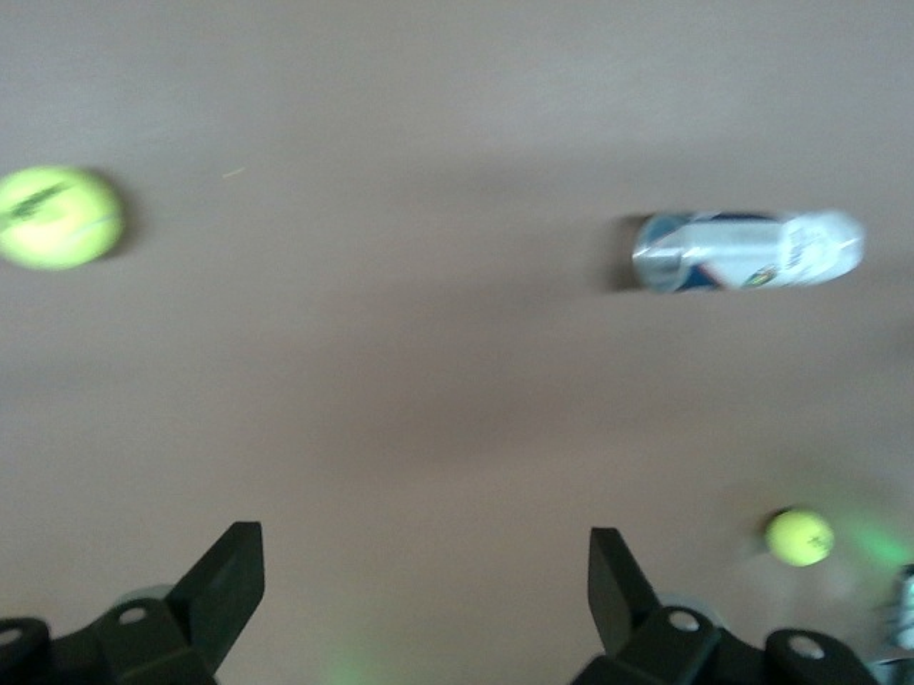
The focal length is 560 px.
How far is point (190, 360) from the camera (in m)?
0.47
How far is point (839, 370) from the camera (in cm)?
69.4
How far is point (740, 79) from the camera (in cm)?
53.0
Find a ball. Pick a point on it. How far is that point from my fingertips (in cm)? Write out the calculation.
Where the fingertips would meet: pixel (426, 557), depth: about 16.4 cm
Ball: pixel (62, 220), depth: about 37.1 cm
Forward = object depth - fingertip depth = 37.1 - 16.4 = 20.7 cm
Right of the fingertips: about -26.0 cm
Down from the fingertips: about -14.9 cm
Total distance = sqrt(forward^2 + right^2 + down^2) = sqrt(20.7^2 + (-26.0)^2 + (-14.9)^2) = 36.4 cm
